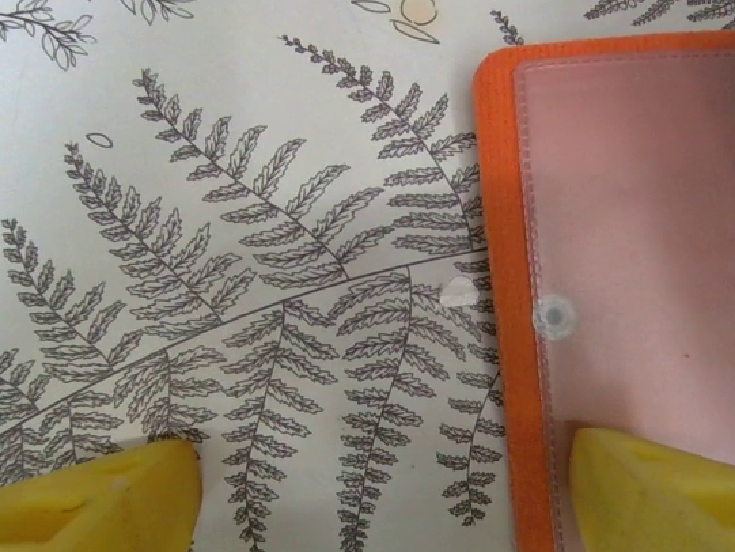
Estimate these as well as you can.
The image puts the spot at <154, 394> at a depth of 9.7 cm.
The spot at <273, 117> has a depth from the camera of 10.3 cm.
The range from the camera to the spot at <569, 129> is 9.9 cm.
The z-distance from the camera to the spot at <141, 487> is 7.6 cm.
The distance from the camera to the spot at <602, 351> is 10.0 cm.
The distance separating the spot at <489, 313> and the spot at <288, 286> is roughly 3.9 cm.
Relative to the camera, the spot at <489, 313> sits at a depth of 10.2 cm.
